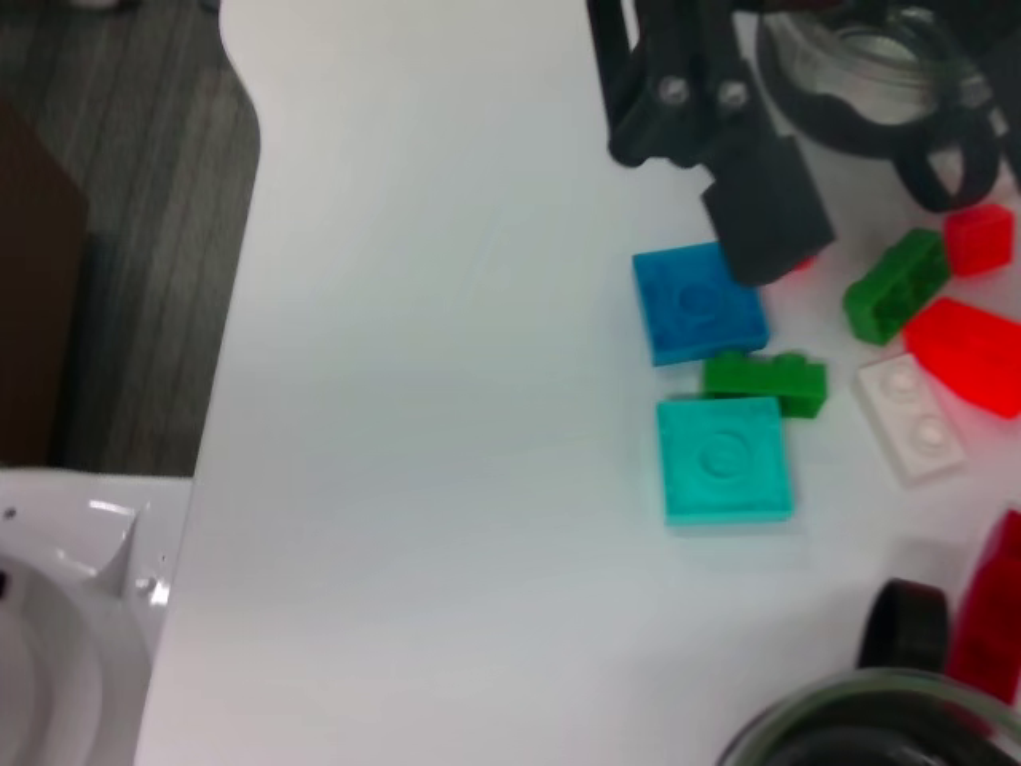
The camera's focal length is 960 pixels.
At its longest, the white block measures roughly 0.033 m.
